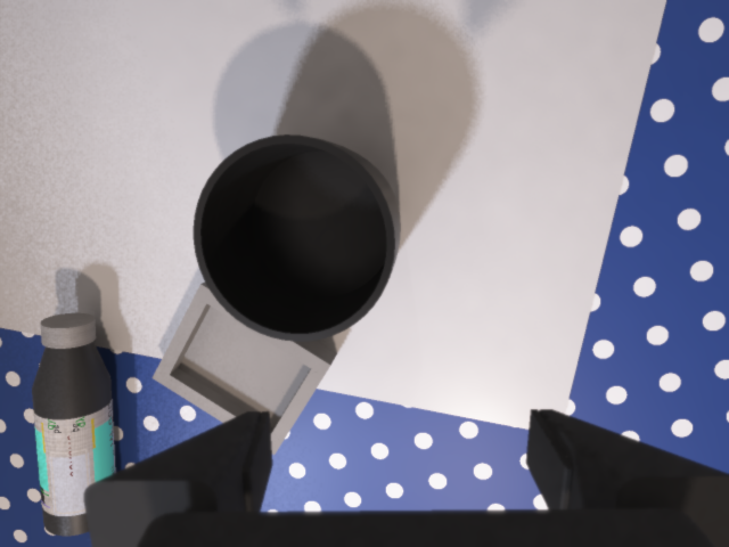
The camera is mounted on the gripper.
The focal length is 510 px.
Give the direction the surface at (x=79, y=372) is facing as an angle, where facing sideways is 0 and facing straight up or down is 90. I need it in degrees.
35

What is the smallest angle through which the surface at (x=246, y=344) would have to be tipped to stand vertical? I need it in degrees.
90

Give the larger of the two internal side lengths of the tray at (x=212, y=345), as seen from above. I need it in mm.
75

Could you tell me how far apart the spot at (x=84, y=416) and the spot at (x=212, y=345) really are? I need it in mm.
90

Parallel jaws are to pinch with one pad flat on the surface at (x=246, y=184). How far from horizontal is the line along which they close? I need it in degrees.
3

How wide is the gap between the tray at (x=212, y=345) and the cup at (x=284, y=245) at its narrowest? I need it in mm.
20

